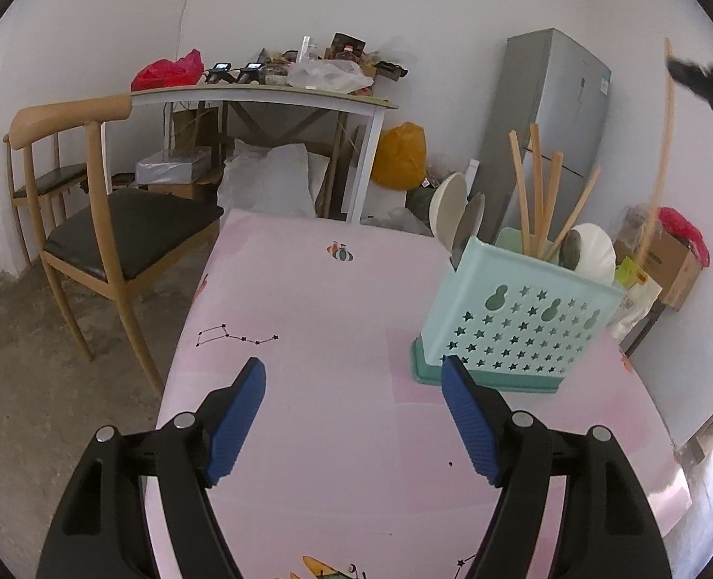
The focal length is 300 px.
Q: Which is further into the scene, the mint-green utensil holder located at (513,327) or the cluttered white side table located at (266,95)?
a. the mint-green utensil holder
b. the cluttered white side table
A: b
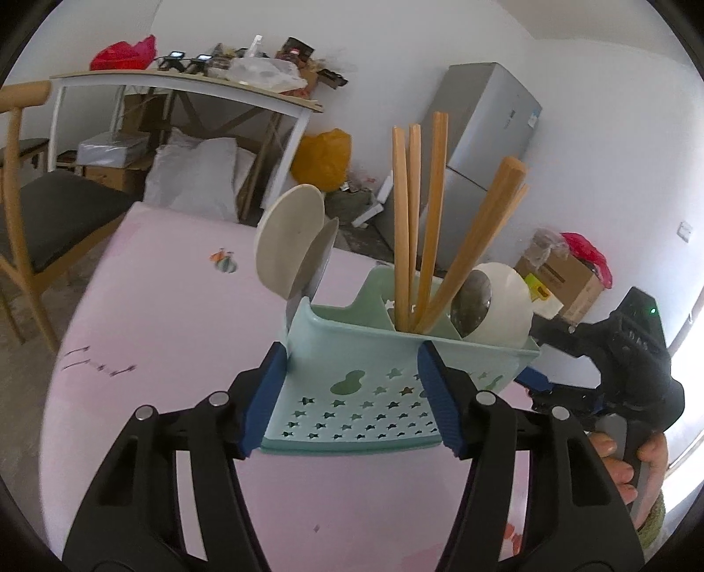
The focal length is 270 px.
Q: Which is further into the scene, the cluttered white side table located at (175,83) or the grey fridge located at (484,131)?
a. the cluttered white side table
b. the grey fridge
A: b
